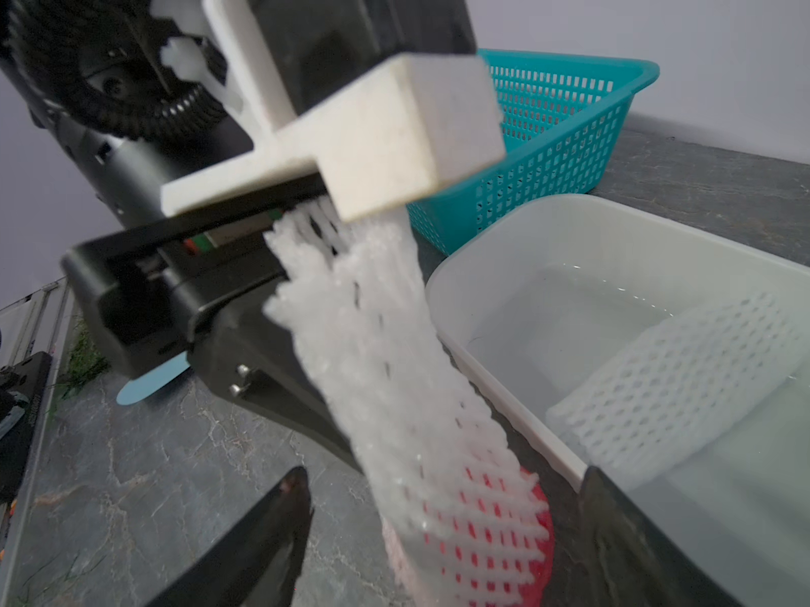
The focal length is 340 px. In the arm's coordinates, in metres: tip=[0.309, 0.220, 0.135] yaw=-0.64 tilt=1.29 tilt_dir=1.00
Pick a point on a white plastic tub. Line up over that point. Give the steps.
White plastic tub: pixel (791, 509)
Where the gripper would land: (496, 578)
Gap right in the picture ≈ 0.144 m
Gap up in the picture ≈ 0.020 m
Picture right, in the arm's axes = (cos(yaw), sin(yaw)) = (cos(-0.64), sin(-0.64)) = (0.802, -0.597)
Picture up, in the arm's axes = (-sin(yaw), cos(yaw)) = (0.597, 0.802)
Move = gap right × picture right + gap up × picture up = 0.144 × (0.802, -0.597) + 0.020 × (0.597, 0.802) = (0.127, -0.070) m
New position = tip + move = (0.309, 0.220) + (0.127, -0.070) = (0.436, 0.150) m
Distance to move = √(0.127² + (-0.070)²) = 0.145 m
Lined up to begin with (within 0.02 m)? 0.145 ≥ 0.02, so no
